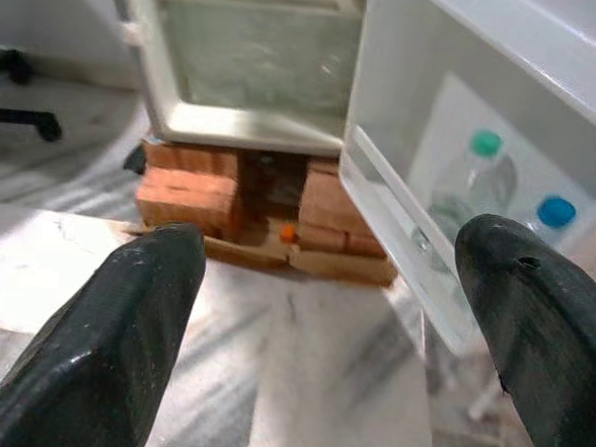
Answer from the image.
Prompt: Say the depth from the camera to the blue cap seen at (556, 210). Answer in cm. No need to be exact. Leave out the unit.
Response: 35

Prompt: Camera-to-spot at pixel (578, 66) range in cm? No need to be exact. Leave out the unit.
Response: 30

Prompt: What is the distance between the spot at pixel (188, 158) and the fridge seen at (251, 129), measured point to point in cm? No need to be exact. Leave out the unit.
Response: 16

